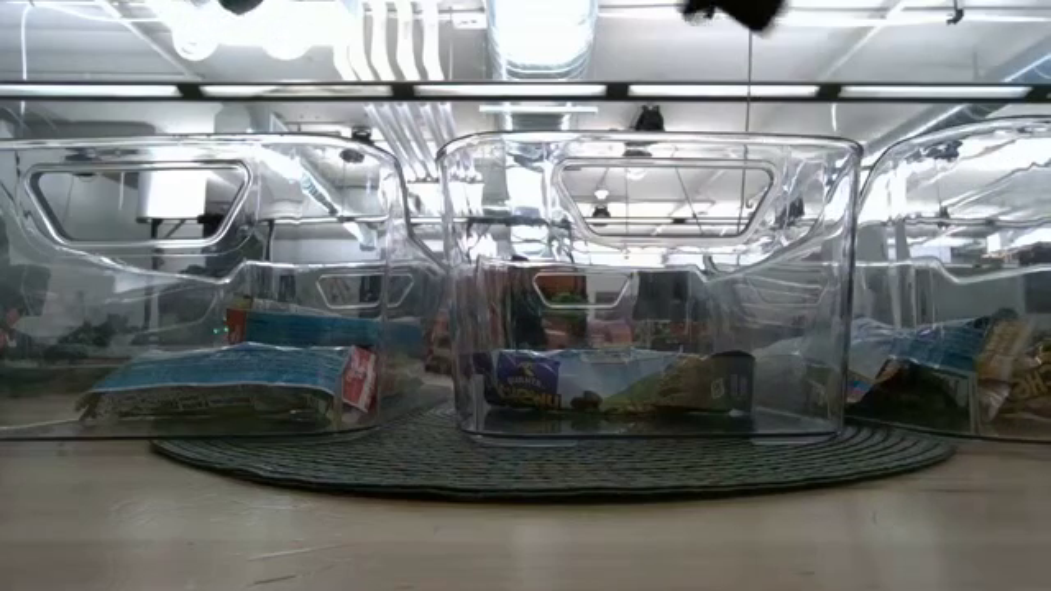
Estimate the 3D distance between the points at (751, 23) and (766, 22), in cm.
1.3
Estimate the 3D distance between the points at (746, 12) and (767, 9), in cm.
2.5
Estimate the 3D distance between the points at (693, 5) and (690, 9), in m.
0.003
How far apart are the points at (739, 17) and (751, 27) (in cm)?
1.1
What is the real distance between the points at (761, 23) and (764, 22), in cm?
0.3
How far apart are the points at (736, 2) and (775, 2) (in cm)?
3.6
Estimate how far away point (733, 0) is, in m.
0.388
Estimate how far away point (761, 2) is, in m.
0.387
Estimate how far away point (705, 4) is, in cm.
31.5
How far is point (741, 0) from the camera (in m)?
0.385
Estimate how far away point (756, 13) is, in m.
0.387
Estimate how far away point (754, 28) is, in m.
0.388
